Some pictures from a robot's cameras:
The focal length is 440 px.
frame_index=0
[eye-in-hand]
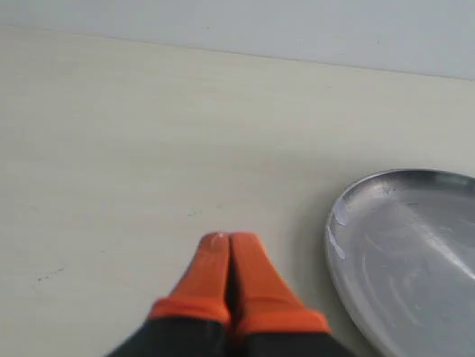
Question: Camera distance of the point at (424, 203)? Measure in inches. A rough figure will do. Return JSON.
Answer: {"estimate_in": 16}

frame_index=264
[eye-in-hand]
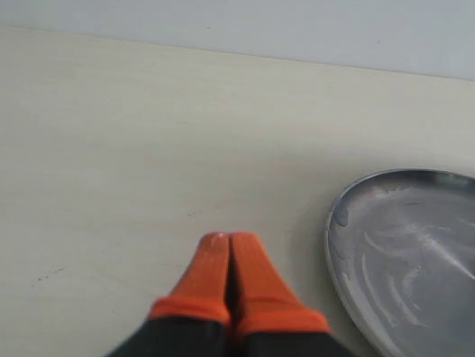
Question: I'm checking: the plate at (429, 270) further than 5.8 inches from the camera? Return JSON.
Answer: {"estimate": true}

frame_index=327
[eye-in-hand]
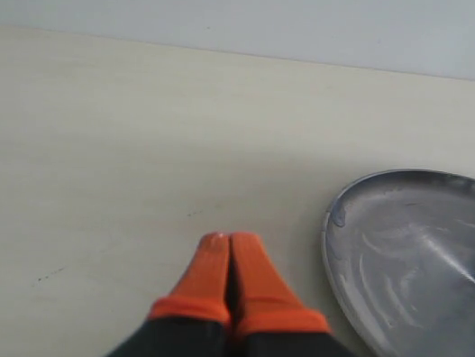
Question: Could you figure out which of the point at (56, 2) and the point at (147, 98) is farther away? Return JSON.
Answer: {"estimate": "point at (56, 2)"}

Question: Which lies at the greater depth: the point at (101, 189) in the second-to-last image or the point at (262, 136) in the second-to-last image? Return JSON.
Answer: {"estimate": "point at (262, 136) in the second-to-last image"}

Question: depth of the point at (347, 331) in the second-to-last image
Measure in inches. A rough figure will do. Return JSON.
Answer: {"estimate_in": 12}

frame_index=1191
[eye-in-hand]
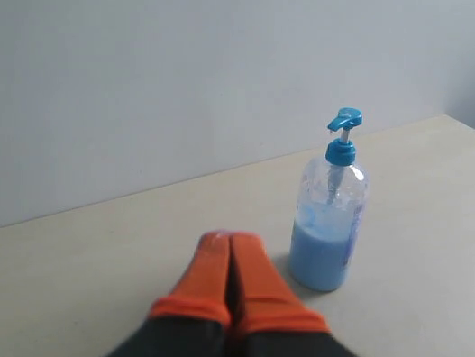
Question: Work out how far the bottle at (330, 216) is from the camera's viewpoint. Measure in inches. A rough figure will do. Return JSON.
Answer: {"estimate_in": 22}

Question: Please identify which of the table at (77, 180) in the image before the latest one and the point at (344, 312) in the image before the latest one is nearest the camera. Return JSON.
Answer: {"estimate": "point at (344, 312) in the image before the latest one"}

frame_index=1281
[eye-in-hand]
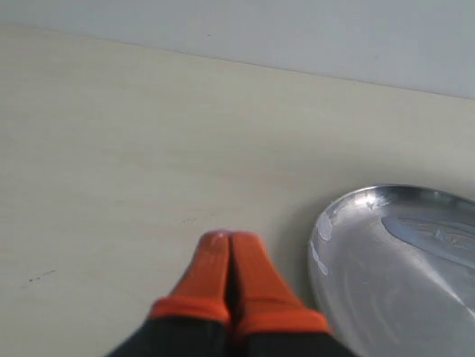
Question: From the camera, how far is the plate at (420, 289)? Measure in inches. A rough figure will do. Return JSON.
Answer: {"estimate_in": 14}

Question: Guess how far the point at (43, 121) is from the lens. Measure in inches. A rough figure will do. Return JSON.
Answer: {"estimate_in": 18}

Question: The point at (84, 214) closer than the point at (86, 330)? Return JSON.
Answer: {"estimate": false}

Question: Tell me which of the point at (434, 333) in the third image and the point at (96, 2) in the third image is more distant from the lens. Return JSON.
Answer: {"estimate": "point at (96, 2) in the third image"}

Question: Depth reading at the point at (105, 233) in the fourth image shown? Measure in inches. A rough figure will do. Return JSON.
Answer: {"estimate_in": 27}

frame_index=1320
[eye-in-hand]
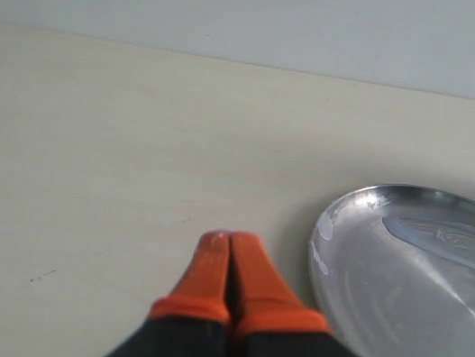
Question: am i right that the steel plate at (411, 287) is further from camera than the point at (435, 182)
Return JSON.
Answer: {"estimate": false}

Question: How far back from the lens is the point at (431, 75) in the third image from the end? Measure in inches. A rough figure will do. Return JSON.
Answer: {"estimate_in": 40}

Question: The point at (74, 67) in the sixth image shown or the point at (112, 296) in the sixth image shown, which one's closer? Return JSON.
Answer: {"estimate": "point at (112, 296) in the sixth image shown"}

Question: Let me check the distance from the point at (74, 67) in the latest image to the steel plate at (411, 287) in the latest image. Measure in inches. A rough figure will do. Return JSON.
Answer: {"estimate_in": 18}

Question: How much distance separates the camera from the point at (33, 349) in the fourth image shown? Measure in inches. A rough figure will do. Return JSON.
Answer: {"estimate_in": 21}

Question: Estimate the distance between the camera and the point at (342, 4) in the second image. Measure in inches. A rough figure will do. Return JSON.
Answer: {"estimate_in": 24}

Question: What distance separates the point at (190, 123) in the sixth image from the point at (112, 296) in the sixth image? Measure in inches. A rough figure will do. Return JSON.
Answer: {"estimate_in": 9}

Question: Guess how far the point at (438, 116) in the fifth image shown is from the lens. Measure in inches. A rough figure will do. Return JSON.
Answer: {"estimate_in": 24}

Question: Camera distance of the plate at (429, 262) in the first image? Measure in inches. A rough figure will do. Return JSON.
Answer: {"estimate_in": 14}

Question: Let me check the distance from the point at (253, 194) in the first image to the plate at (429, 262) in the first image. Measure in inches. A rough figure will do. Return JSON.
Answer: {"estimate_in": 6}

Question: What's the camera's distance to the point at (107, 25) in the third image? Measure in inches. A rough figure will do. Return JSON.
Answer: {"estimate_in": 25}

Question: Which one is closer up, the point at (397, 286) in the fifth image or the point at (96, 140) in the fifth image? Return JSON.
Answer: {"estimate": "point at (397, 286) in the fifth image"}

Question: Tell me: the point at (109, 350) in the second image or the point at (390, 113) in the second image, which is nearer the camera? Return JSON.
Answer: {"estimate": "point at (109, 350) in the second image"}

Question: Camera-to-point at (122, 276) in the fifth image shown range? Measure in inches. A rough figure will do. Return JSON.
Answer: {"estimate_in": 13}

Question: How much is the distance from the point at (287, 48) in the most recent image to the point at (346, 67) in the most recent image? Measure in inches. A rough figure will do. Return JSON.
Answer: {"estimate_in": 4}

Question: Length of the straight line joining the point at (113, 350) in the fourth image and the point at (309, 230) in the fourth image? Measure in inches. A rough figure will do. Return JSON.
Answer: {"estimate_in": 11}

